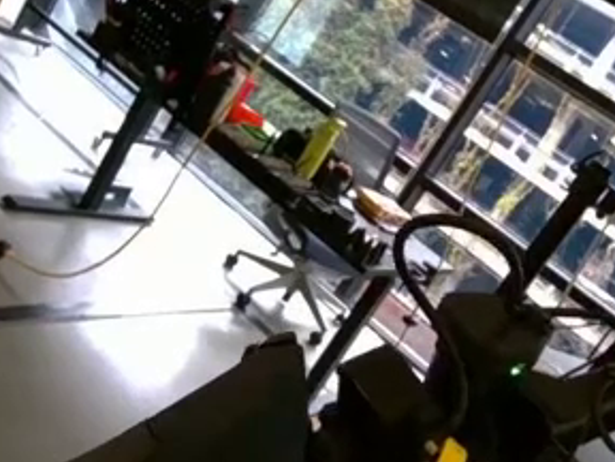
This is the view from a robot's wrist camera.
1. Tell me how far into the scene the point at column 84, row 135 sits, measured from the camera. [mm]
roughly 4120 mm
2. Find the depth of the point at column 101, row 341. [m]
roughly 2.562 m
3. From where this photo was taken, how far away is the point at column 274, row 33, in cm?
roughly 411.3 cm
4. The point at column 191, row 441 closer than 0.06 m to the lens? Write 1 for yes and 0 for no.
0
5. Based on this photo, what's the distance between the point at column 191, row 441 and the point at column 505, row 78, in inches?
roughly 144.2 in
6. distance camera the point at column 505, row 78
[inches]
roughly 137.4 in
